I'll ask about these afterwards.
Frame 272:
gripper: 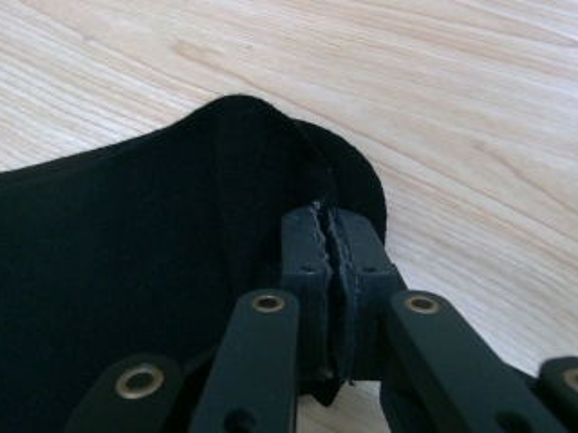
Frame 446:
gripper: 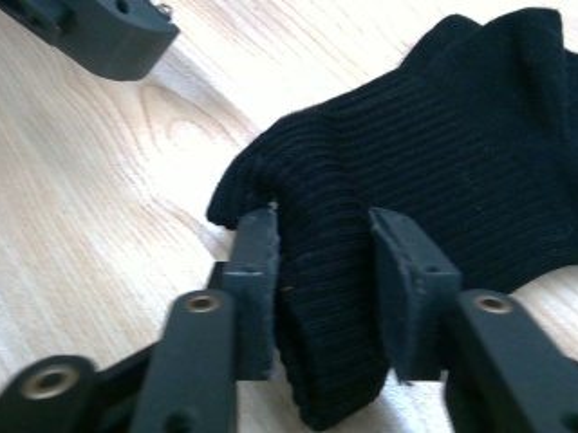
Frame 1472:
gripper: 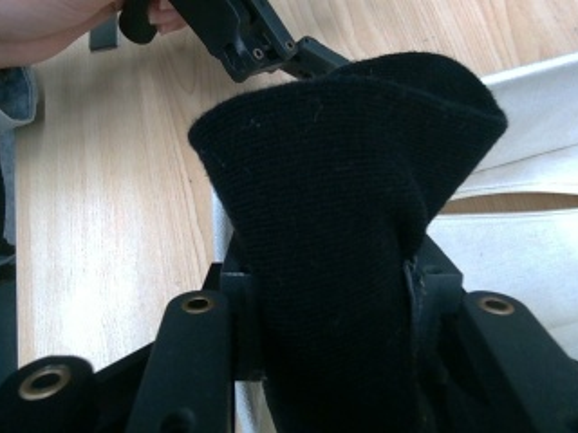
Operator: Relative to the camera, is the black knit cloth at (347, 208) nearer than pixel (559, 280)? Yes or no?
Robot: Yes.
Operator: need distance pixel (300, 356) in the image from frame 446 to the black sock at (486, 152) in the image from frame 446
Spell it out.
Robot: Eight centimetres.
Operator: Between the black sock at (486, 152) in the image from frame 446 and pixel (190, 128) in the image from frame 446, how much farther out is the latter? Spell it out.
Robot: Two centimetres.
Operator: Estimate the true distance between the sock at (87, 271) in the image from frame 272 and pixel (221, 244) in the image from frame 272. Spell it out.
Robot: Three centimetres.
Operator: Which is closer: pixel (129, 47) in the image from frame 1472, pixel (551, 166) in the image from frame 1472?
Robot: Pixel (551, 166) in the image from frame 1472.
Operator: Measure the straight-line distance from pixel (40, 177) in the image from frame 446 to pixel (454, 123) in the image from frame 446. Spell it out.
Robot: Thirteen centimetres.
